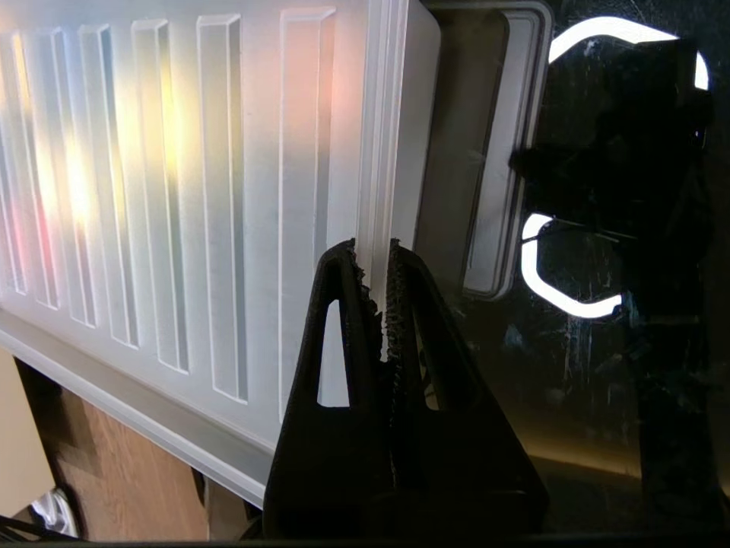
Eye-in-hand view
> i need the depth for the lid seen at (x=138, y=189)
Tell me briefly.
19.8 cm or so.
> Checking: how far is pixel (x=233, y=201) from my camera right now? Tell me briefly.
About 18.0 cm from the camera.
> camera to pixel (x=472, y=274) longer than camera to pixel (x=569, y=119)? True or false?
true
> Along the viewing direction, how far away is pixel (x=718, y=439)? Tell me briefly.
Roughly 20.1 cm.
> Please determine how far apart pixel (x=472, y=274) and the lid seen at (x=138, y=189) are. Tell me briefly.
I get 14.8 cm.
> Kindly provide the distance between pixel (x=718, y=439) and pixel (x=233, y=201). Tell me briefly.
Roughly 20.8 cm in a straight line.
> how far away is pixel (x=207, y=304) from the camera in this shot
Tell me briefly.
Somewhere near 19.7 cm.
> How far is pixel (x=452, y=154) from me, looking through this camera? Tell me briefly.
Approximately 20.9 cm.
